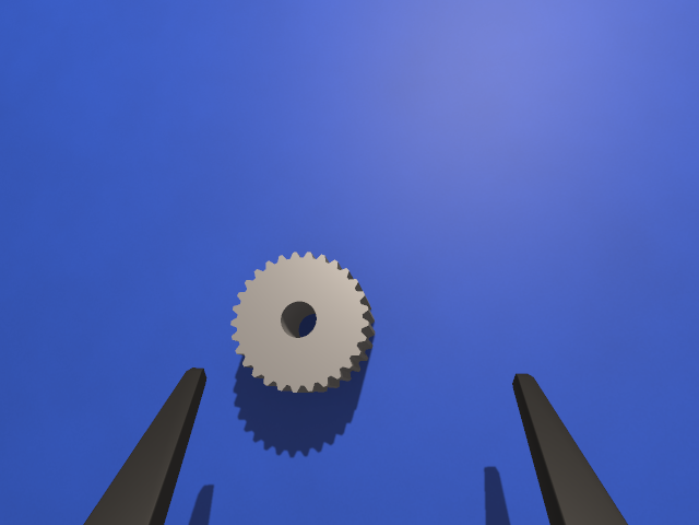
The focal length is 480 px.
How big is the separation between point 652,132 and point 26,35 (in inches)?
10.58

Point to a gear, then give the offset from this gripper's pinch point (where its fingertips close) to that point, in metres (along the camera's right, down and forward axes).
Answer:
(284, 314), offset (-0.023, -0.014, 0.021)

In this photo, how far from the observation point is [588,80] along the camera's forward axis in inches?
7.04

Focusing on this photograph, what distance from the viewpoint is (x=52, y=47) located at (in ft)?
0.714

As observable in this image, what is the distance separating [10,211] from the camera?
0.197m

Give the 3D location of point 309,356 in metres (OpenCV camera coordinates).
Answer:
(-0.012, 0.028, 0.142)

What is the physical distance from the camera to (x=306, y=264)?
0.149m

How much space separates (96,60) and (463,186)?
0.170 metres

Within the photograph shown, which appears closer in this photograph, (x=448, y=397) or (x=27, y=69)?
(x=448, y=397)

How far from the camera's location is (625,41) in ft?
0.595

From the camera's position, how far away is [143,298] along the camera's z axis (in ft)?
0.588

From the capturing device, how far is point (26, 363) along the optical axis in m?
0.178

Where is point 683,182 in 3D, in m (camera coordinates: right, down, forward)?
(0.114, -0.028, 0.164)

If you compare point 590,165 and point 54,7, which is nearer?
point 590,165

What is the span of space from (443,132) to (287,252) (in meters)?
0.074

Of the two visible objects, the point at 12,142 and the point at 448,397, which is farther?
the point at 12,142

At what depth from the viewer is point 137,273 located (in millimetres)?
182

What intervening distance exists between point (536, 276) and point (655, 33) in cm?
10.6
